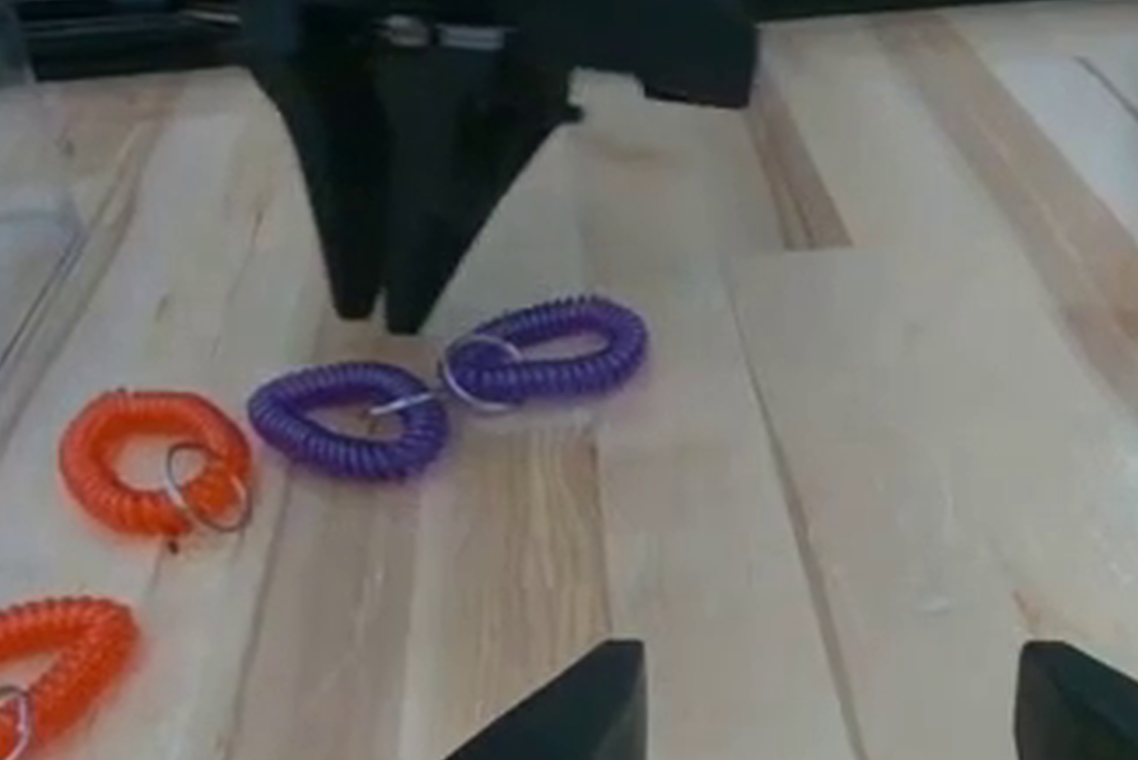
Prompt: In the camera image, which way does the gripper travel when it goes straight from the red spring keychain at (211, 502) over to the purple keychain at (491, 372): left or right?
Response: Right.

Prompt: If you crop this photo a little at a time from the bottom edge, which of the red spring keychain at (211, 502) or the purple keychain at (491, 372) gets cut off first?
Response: The red spring keychain.

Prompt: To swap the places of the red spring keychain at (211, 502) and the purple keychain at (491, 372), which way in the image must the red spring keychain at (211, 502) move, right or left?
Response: Right.

